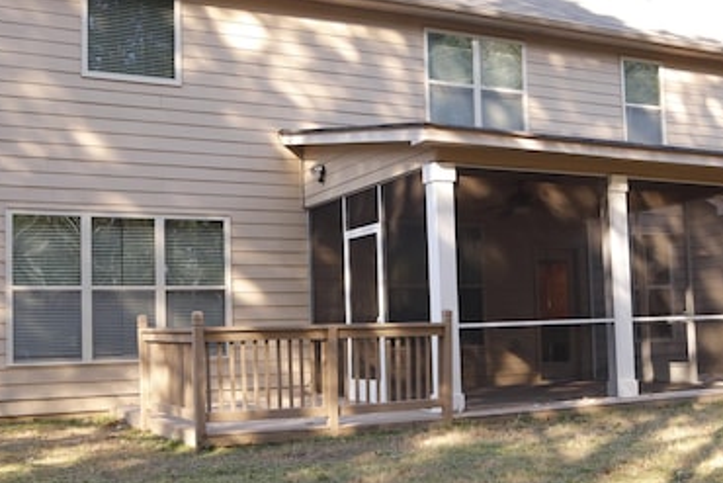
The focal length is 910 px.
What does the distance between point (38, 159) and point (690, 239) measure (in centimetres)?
713

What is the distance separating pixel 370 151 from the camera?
9.19 meters

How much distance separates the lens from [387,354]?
7994mm

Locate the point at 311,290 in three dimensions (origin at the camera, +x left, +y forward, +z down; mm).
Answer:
(564, 10376, 558)

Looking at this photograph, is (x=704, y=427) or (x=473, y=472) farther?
(x=704, y=427)

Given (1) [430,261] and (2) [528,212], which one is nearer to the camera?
(1) [430,261]

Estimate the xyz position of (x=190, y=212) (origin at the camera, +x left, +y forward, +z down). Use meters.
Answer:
(1.85, 9.95, -0.32)

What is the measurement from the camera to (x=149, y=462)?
258 inches

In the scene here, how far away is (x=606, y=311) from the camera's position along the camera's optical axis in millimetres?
9458

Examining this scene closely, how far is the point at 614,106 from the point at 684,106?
4.28 feet

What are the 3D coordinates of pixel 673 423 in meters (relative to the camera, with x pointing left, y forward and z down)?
(-2.78, 8.00, 1.62)

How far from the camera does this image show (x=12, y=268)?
918cm

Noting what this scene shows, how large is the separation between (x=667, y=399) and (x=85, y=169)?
21.4 feet

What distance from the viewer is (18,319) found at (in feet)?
30.1

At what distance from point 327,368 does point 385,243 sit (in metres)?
1.85

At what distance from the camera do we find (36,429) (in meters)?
8.68

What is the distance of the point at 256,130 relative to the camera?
10.3 meters

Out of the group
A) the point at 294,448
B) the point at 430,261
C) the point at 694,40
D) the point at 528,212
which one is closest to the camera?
the point at 294,448

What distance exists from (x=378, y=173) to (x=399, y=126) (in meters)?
0.88

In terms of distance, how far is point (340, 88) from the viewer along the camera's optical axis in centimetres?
1083

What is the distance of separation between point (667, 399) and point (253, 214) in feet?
16.1

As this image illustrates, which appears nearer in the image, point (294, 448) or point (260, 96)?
point (294, 448)

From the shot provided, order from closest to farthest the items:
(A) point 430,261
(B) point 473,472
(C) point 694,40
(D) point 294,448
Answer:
(B) point 473,472 → (D) point 294,448 → (A) point 430,261 → (C) point 694,40
